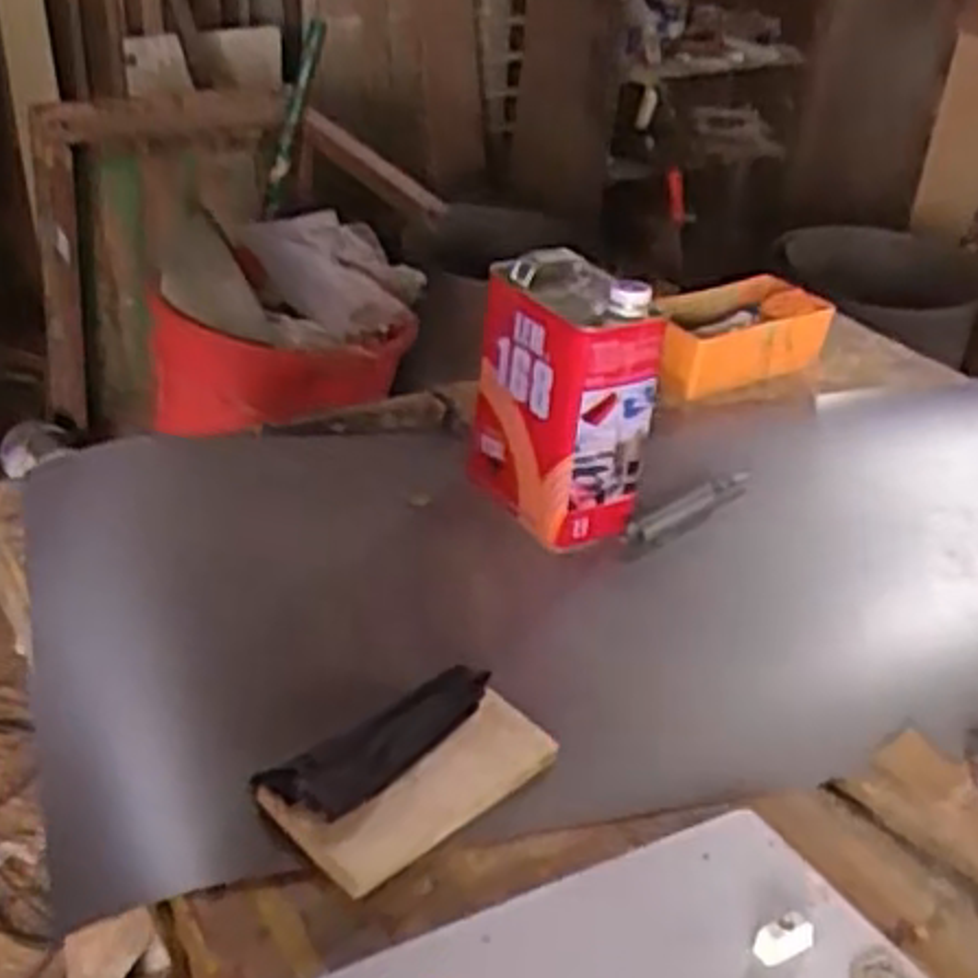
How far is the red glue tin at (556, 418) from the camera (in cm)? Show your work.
Endpoints: (581, 256), (548, 548)
Actual span ~ 29.3 cm
Apparent span = sqrt((581 - 548)**2 + (548 - 256)**2) = 294 px
Focal length ~ 1240 px
Depth = focal length * actual span / apparent span = 1240 * 29.3 / 294 = 123.6 cm
